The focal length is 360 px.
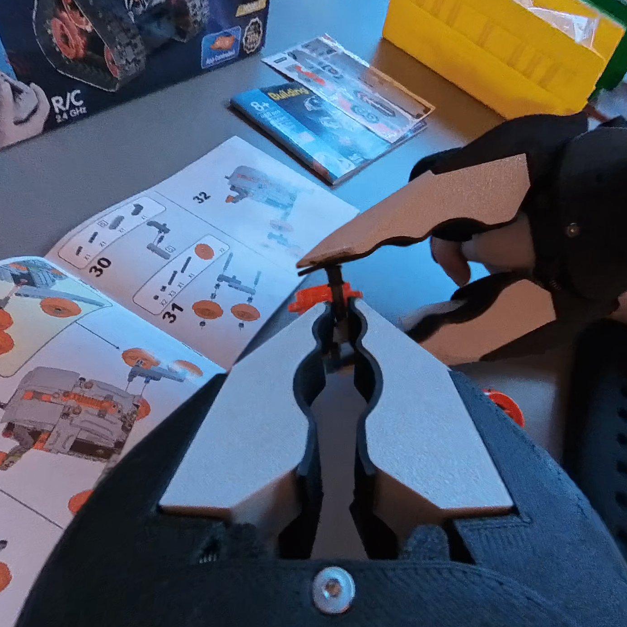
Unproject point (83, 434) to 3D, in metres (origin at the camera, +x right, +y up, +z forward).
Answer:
(-0.101, -0.055, 0.168)

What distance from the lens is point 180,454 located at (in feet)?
0.247

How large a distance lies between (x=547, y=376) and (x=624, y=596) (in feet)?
0.844

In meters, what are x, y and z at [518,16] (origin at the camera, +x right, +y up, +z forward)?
(0.236, 0.334, 0.420)

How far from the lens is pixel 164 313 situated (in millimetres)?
218

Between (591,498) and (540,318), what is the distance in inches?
5.19

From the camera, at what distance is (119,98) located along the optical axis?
12.20 inches

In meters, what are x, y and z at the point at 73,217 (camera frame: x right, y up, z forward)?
(-0.147, 0.057, 0.245)

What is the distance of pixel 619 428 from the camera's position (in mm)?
225

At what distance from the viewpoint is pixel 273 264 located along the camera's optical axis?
0.258 metres

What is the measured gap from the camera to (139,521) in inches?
2.48

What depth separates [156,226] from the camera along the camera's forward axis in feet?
0.818

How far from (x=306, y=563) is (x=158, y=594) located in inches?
0.80

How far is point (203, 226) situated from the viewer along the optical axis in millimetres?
262

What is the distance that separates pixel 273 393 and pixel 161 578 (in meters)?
0.044

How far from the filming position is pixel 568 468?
0.218 meters
